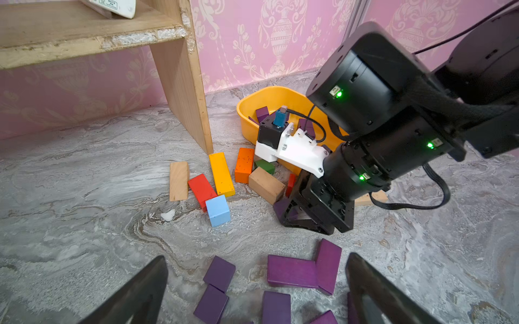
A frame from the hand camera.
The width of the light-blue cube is 30 millimetres.
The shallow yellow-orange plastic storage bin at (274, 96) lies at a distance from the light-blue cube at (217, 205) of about 301 millimetres.
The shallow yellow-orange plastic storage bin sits 458 millimetres from the camera.
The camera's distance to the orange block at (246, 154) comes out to 345 millimetres.
